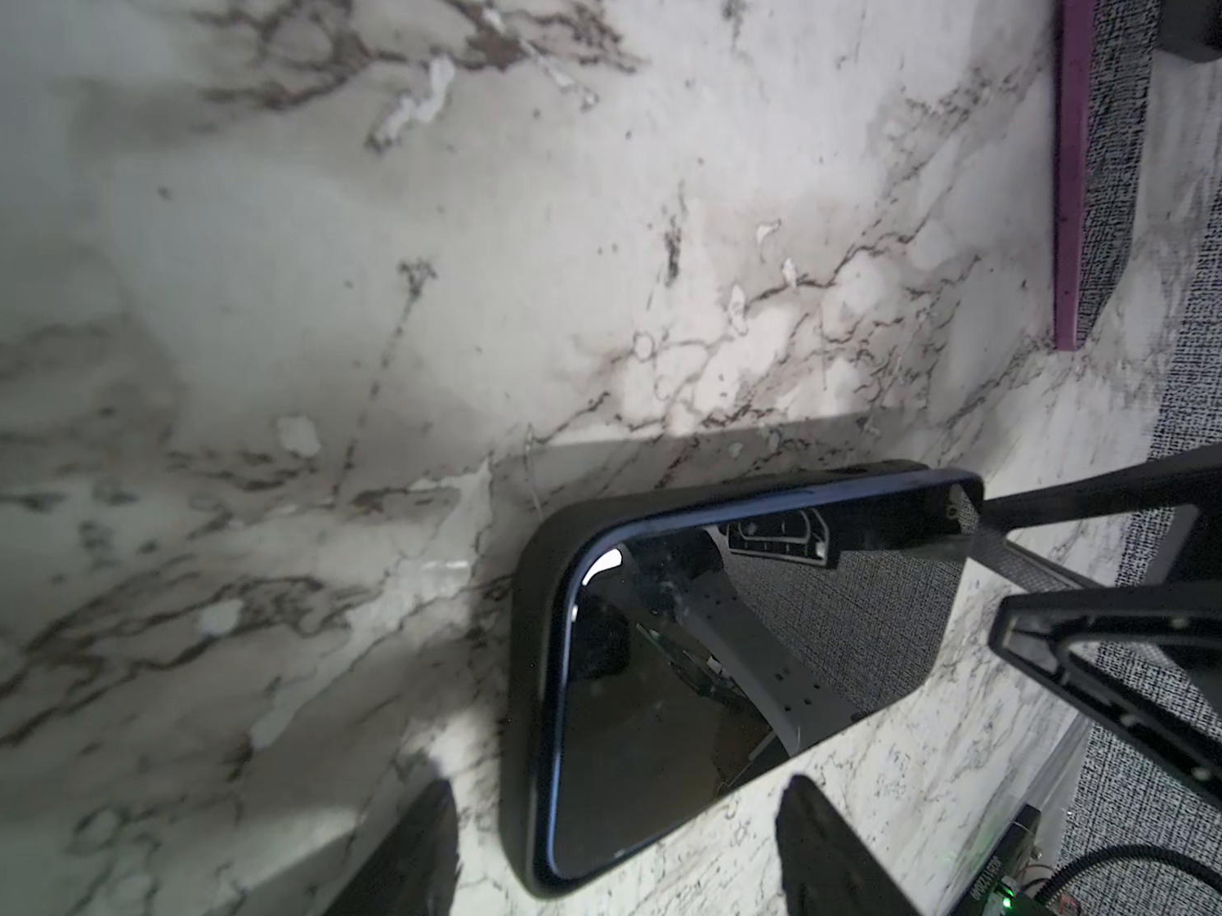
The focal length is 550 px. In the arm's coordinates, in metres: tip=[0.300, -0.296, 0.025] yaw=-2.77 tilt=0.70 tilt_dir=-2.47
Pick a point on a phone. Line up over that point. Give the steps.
Phone: at (730, 618)
Spot straight below the gripper: (582, 788)
Offset right in the image ≈ 0.036 m
Offset up in the image ≈ 0.021 m
Image right, in the arm's axes = (cos(yaw), sin(yaw)) = (cos(-2.77), sin(-2.77)) = (-0.932, -0.363)
Image up, in the arm's axes = (-sin(yaw), cos(yaw)) = (0.363, -0.932)
Move = offset right × image right + offset up × image up = 0.036 × (-0.932, -0.363) + 0.021 × (0.363, -0.932) = (-0.026, -0.033) m
Goal = tip + move = (0.300, -0.296) + (-0.026, -0.033) = (0.274, -0.329) m
Distance to move = √((-0.026)² + (-0.033)²) = 0.042 m
Lined up already (within 0.02 m)? 0.042 ≥ 0.02, so no
